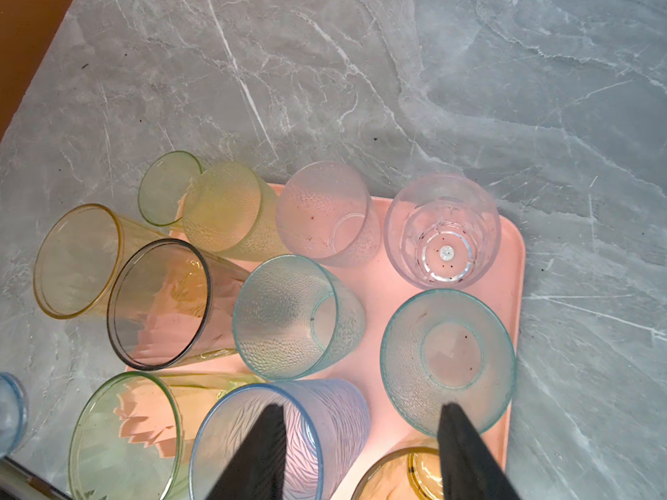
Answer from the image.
Relative to my fingers, the tall amber tumbler at (91, 243) is on my left.
The lateral offset of the tray at (381, 288) from the gripper fingertips is 10 millimeters to the right.
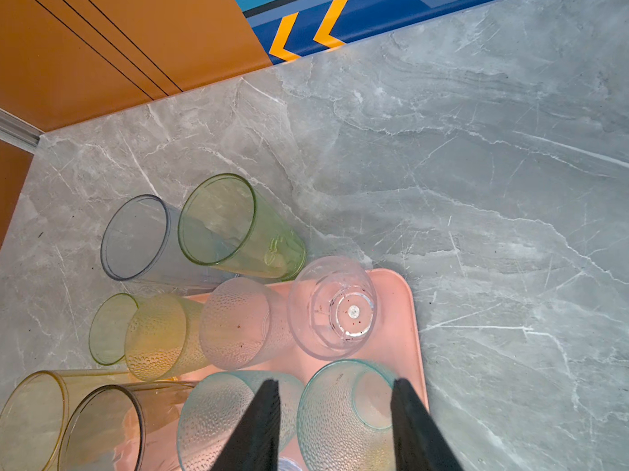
Relative to my fingers, the tray at (384, 351) is on my right.
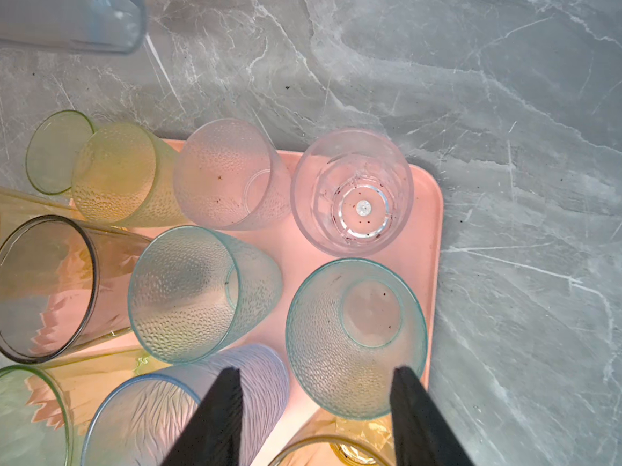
Relative to my fingers, the tray at (407, 256) is on my right.
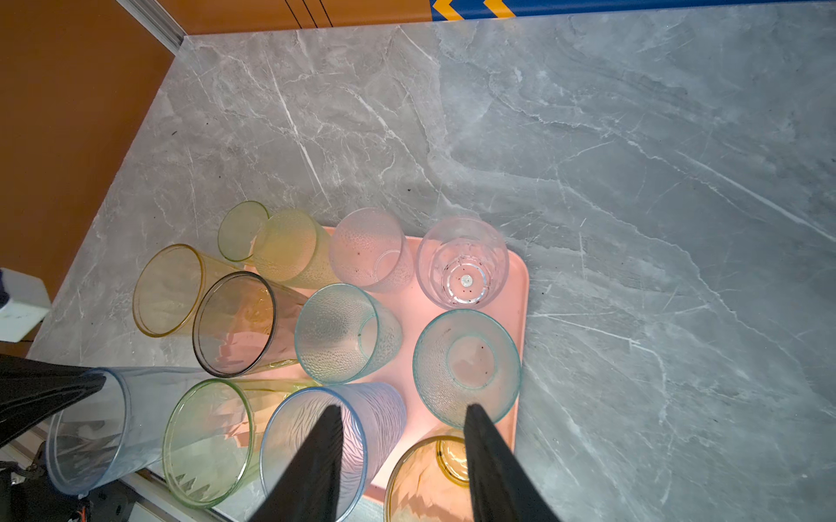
Relative to my fingers, the tall amber tumbler at (181, 272) is on my left.
